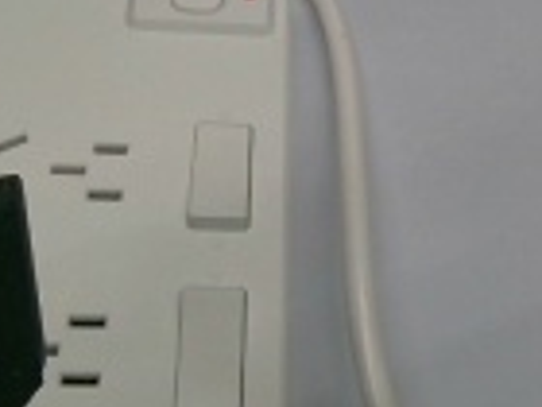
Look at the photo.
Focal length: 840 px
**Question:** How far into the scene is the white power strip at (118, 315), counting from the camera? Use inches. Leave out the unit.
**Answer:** 7

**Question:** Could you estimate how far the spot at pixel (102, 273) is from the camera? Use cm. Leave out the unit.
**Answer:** 19

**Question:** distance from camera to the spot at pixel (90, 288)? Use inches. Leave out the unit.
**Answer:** 7

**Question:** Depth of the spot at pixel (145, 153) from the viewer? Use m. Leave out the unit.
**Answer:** 0.21

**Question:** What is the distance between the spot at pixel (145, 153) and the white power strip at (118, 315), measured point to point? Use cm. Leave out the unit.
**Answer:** 4

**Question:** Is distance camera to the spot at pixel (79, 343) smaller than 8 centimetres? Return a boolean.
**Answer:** False

